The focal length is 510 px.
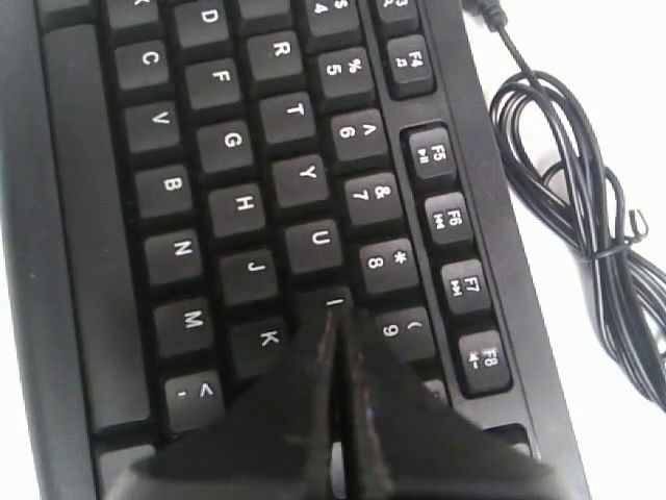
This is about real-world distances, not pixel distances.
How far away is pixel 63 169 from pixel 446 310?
0.114 m

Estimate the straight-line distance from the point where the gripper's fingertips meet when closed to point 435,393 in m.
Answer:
0.031

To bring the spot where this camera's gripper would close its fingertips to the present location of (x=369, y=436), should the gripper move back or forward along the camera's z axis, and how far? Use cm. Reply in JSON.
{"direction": "back", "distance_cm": 5.5}

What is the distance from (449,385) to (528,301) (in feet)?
0.103

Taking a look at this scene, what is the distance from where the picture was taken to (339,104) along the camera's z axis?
0.485 feet

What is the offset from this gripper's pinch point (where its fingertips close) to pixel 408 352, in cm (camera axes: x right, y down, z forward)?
(1.9, -0.1, 1.6)

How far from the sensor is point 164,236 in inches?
5.54

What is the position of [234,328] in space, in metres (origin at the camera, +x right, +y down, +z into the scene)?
(-0.026, 0.026, 0.137)

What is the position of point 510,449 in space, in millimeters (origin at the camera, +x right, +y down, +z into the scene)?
(21, 26, 62)

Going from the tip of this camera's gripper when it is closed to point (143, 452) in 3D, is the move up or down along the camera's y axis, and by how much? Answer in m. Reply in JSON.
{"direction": "down", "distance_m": 0.024}

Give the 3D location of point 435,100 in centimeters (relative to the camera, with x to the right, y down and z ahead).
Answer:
(3.0, -3.8, 15.0)

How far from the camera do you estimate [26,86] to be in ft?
0.500

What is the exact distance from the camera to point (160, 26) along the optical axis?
152mm

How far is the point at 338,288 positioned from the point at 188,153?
5.7cm

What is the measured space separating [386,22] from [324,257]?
71 millimetres

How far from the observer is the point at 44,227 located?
0.477ft

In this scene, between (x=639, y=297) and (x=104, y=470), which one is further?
(x=639, y=297)

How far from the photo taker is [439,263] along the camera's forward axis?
14.0 cm

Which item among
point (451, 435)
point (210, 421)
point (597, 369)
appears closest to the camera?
point (451, 435)

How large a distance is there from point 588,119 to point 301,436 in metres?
0.137

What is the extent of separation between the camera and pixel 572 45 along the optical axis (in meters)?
0.174

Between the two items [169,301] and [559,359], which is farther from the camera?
[559,359]

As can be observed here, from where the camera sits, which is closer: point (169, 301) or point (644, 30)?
point (169, 301)

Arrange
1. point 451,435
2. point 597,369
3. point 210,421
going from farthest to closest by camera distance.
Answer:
point 597,369
point 210,421
point 451,435

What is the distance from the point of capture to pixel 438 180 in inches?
5.66

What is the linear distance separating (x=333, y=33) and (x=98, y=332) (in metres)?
0.106

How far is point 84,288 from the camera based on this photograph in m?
0.141
